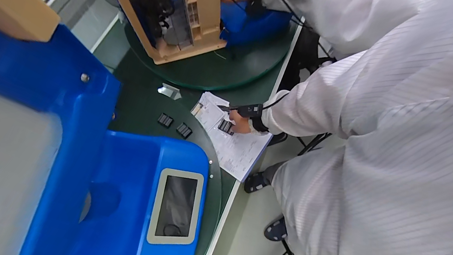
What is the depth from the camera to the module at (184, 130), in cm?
69.1
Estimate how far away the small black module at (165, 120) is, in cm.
69.5
